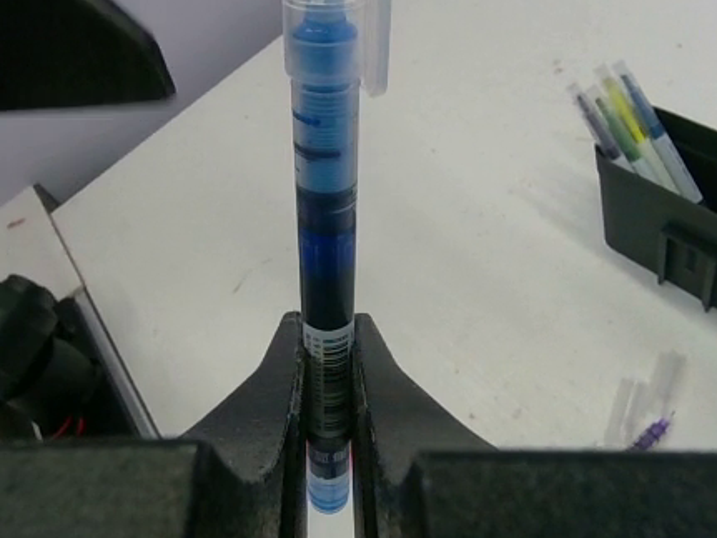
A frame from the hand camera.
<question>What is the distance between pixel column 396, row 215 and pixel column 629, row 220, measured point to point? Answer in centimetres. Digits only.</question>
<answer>18.9</answer>
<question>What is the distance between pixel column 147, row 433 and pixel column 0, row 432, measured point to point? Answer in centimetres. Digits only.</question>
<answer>15.0</answer>
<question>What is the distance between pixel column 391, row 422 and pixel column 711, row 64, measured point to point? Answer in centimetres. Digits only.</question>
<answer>55.4</answer>
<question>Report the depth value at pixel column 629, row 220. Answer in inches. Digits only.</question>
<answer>16.7</answer>
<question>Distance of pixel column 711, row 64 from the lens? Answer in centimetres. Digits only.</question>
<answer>52.6</answer>
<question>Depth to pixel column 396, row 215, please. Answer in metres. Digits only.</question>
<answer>0.547</answer>
